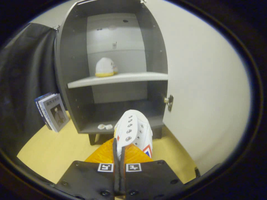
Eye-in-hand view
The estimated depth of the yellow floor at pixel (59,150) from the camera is 26.7 centimeters.
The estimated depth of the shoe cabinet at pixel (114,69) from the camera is 30.6 centimeters.
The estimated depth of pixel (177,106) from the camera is 25.7 centimeters.
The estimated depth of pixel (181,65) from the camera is 21.7 centimeters.
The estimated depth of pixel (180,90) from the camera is 23.9 centimeters.
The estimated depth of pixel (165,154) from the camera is 30.0 centimeters.
